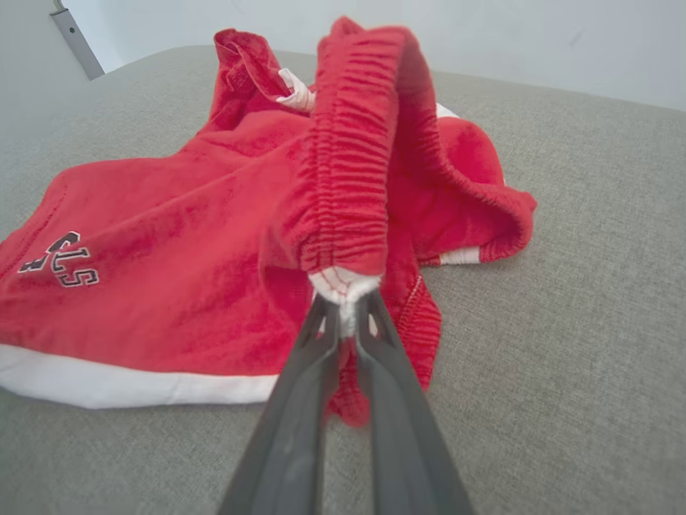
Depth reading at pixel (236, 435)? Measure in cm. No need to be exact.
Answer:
14
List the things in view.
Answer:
A red and white garment with lettering, a dark two-fingered gripper, a grey surface, a pale wall and part of a grey object at the upper left are in view.
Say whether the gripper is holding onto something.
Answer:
Yes, the gripper is pinching part of a piece of fabric.
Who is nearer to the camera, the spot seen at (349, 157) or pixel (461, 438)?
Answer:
spot seen at (349, 157)
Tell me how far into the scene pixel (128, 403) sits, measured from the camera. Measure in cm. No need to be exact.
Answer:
15
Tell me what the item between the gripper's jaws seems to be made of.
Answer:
It seems to be made of a soft, velvety fabric.
